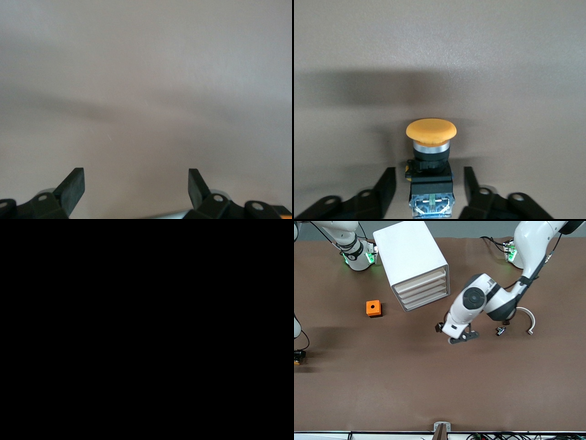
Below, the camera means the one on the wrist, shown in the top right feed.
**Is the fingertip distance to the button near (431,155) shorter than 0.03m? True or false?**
False.

